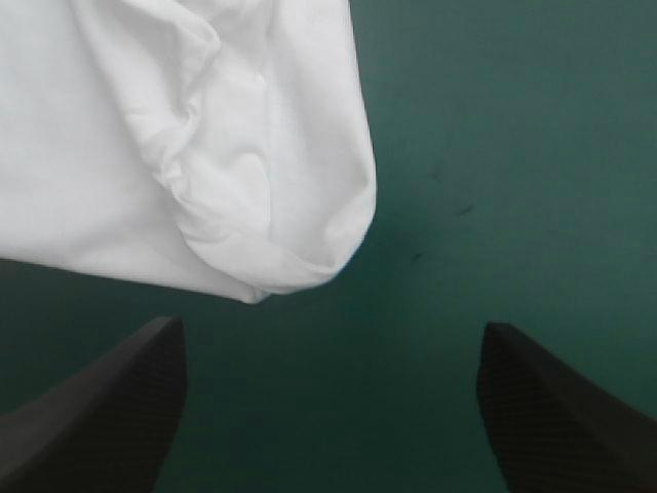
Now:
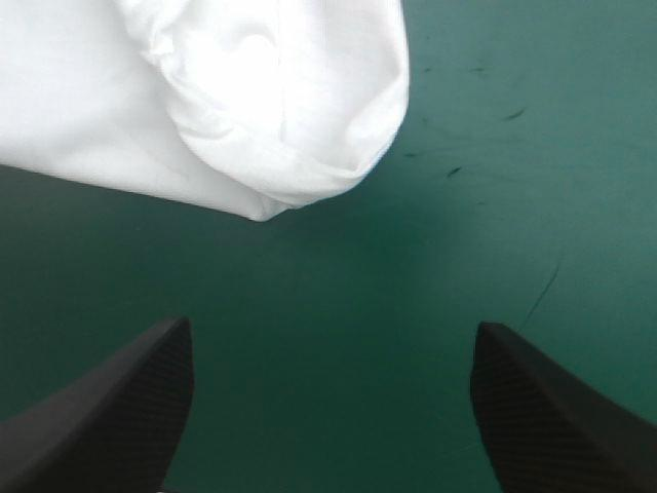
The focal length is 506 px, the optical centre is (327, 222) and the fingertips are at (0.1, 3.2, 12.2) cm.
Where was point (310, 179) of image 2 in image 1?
[294, 275]
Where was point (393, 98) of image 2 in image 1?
[363, 203]
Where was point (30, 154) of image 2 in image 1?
[51, 253]
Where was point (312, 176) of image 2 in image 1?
[296, 272]
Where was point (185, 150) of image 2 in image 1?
[188, 251]
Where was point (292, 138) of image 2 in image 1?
[279, 239]
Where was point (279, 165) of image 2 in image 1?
[269, 263]
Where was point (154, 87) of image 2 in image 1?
[161, 198]
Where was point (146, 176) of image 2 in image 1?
[152, 269]
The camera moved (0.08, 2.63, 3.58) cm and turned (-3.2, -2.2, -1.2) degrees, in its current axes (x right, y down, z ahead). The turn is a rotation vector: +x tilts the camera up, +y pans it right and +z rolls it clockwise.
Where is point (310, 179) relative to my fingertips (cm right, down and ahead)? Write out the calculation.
Match in image 1: (294, 275)
Lens distortion: small
Without the rotation = (294, 275) rotated by (3.2, 2.2, 1.2) degrees = (313, 246)
Shift in y = 246 - 179 = 67 px
Pixels from centre = 246 - 222 = 24 px
Depth = (focal length * move down - pixels from centre * move ahead) / shift = (506 * 2.63 - 24 * 3.58) / 67 = (1330.78 - 85.92) / 67 = 1244.86 / 67 = 18.6 cm
Right of the camera = (x - centre x) * depth / focal length = (310 - 327) * 18.6 / 506 = -0.6 cm
Down from the camera = (y - centre y) * depth / focal length = (179 - 222) * 18.6 / 506 = -1.6 cm
Offset = (right, down, depth) - fingertips = (-0.6, -1.6, 18.6) - (0.1, 3.2, 12.2) = (-0.7, -4.8, 6.4) cm
Would closing now pinch that exact spot? no
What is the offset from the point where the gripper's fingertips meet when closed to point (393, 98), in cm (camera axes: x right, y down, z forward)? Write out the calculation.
Match in image 1: (363, 203)
Lens distortion: small
Without the rotation = (363, 203) rotated by (3.2, 2.2, 1.2) degrees = (383, 175)
Shift in y = 175 - 98 = 77 px
Pixels from centre = 175 - 222 = -47 px
Depth = (focal length * move down - pixels from centre * move ahead) / shift = (506 * 2.63 - (-47) * 3.58) / 77 = (1330.78 - (-168.26)) / 77 = 1499.04 / 77 = 19.5 cm
Right of the camera = (x - centre x) * depth / focal length = (393 - 327) * 19.5 / 506 = 2.5 cm
Down from the camera = (y - centre y) * depth / focal length = (98 - 222) * 19.5 / 506 = -4.8 cm
Offset = (right, down, depth) - fingertips = (2.5, -4.8, 19.5) - (0.1, 3.2, 12.2) = (2.4, -8.0, 7.3) cm
Would closing now pinch that exact spot? no
